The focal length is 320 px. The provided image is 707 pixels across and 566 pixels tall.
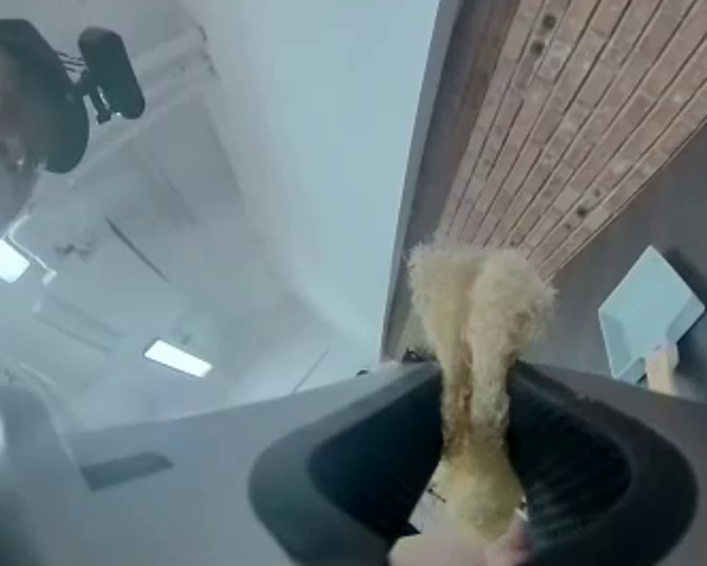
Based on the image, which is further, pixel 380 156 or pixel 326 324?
pixel 326 324

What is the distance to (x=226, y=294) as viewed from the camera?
3.805m

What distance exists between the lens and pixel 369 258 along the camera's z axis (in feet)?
6.095

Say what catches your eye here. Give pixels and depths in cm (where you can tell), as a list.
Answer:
- fluffy yellow sponge [482,350]: 9.7 cm
- pan [654,305]

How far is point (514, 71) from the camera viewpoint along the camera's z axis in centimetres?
62.6

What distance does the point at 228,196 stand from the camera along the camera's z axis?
279.9cm

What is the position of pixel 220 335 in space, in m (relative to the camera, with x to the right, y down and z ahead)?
(-1.625, 0.655, 4.160)

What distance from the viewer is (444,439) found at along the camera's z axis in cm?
11.1

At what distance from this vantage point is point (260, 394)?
13.472ft

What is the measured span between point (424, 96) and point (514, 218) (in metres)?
0.540

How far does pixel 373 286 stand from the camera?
2173 millimetres

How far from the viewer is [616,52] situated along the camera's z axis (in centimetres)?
40.6

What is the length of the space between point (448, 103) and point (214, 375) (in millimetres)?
4384

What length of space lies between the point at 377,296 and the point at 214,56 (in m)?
1.745

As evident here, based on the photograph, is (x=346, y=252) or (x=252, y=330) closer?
(x=346, y=252)

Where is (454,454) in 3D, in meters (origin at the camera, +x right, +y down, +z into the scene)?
(0.032, 0.064, 0.112)

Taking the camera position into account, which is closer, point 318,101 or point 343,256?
point 318,101

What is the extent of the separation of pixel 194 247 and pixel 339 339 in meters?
2.046
